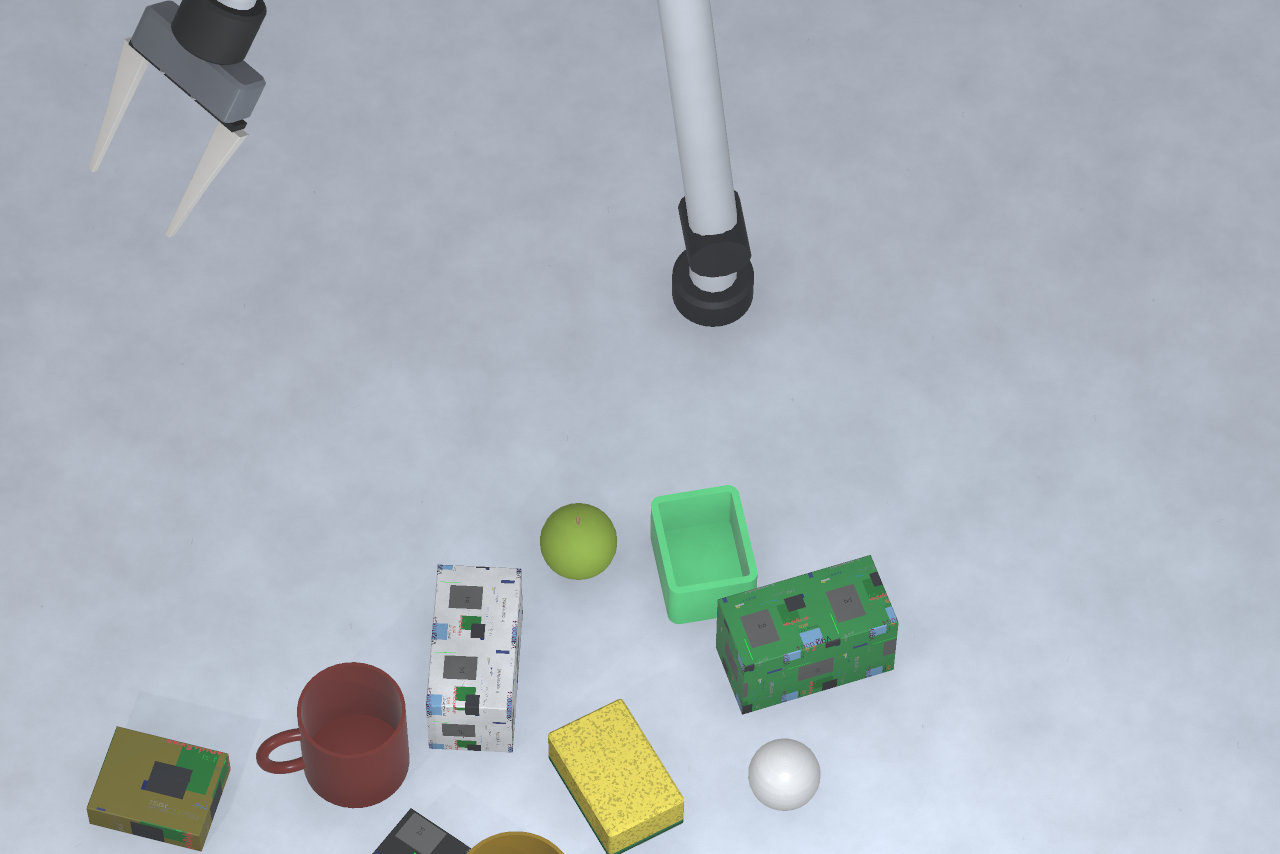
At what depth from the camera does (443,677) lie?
12.274 feet

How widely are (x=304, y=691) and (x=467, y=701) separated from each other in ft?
0.416

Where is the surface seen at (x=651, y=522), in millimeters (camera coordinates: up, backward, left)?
(-77, -3864, -9)

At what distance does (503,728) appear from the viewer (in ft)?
12.319

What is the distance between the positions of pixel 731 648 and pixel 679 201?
0.468 metres

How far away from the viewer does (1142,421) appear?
12.964ft

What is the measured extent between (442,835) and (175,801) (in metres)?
0.210

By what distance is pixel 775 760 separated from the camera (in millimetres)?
3725

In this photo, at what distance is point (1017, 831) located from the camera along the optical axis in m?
3.756

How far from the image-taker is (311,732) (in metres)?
3.781

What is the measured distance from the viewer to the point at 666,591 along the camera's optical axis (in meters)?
3.833

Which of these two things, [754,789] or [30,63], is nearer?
[754,789]

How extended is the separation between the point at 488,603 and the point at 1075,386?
0.545 meters

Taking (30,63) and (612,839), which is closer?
(612,839)

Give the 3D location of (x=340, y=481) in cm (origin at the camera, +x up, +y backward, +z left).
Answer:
(-4.5, -391.8, 24.5)

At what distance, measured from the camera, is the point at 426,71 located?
13.553ft
